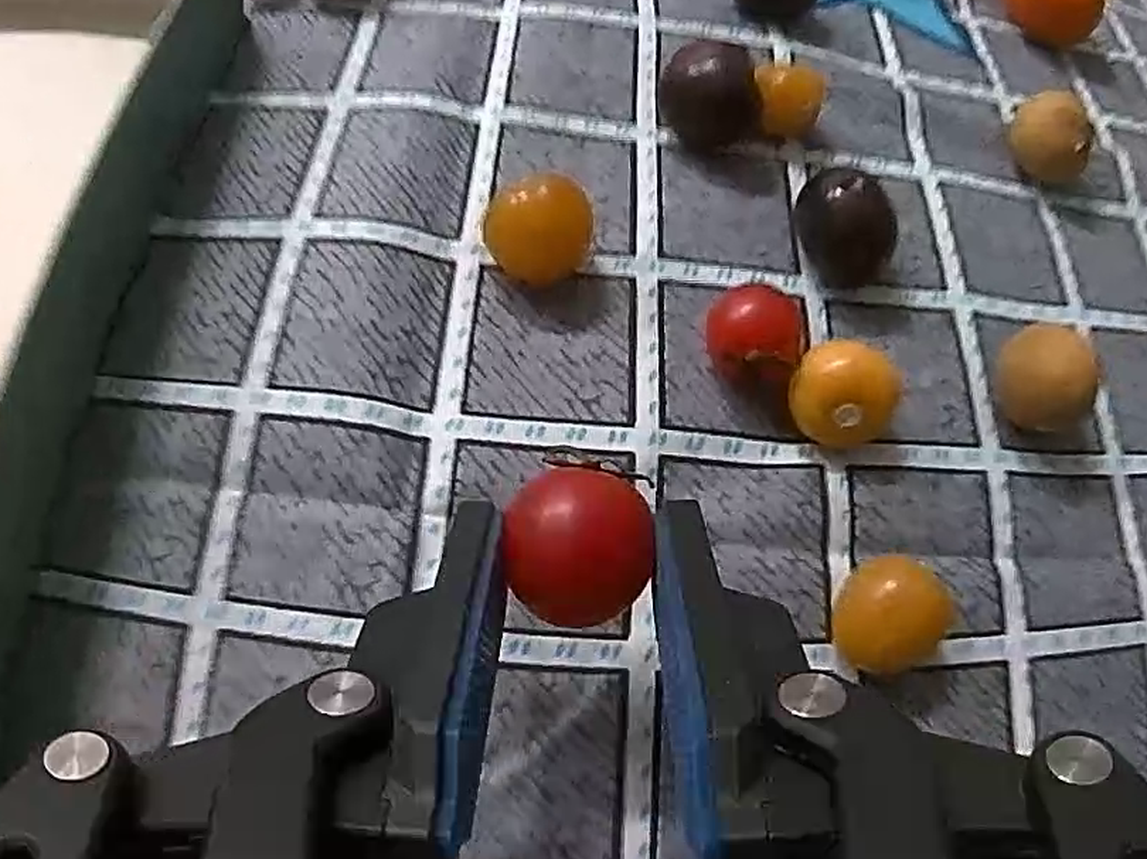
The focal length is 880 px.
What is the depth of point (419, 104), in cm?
21.3
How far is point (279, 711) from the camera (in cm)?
7.4
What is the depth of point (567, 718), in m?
0.14
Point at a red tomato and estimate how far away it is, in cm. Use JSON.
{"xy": [574, 534], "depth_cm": 11.0}
